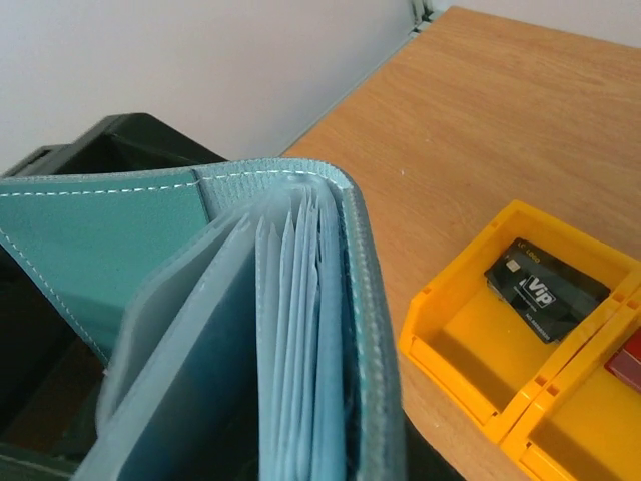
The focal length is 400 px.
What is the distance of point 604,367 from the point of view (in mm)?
338

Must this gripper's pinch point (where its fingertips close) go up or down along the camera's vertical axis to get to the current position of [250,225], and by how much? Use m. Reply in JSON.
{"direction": "up", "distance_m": 0.036}

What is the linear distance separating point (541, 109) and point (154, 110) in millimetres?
532

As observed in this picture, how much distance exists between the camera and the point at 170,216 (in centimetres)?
9.5

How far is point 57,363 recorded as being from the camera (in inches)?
5.25

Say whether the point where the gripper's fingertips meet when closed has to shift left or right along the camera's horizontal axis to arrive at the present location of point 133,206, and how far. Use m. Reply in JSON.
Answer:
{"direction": "left", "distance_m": 0.045}

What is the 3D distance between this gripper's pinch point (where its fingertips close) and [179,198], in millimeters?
54

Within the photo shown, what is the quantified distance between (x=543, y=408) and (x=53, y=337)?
0.305 m

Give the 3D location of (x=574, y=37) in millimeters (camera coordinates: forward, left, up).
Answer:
(535, -353, 275)

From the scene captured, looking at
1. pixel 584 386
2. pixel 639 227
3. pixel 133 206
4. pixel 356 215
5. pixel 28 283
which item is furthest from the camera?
pixel 639 227

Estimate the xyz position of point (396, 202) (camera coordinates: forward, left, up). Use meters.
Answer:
(0.518, -0.103, 0.045)

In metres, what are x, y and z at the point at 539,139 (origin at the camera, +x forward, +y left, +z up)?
(0.479, -0.272, 0.120)

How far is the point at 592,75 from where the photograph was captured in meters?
0.493

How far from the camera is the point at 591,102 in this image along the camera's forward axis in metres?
0.474

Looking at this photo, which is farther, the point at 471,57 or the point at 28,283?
the point at 471,57

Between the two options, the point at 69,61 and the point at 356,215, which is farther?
the point at 69,61

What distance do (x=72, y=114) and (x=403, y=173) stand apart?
0.452 metres

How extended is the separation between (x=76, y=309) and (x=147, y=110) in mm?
522

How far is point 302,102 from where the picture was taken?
0.707m

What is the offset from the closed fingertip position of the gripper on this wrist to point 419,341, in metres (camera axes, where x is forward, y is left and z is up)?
(0.276, -0.095, -0.064)

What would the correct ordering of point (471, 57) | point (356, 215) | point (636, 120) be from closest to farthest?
1. point (356, 215)
2. point (636, 120)
3. point (471, 57)

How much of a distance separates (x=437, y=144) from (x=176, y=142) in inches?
18.11

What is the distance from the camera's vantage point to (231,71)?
608mm

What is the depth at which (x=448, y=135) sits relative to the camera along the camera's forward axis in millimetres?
539

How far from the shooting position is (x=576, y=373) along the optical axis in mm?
282

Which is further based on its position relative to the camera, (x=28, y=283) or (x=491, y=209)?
(x=491, y=209)

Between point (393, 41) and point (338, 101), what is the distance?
0.515 feet
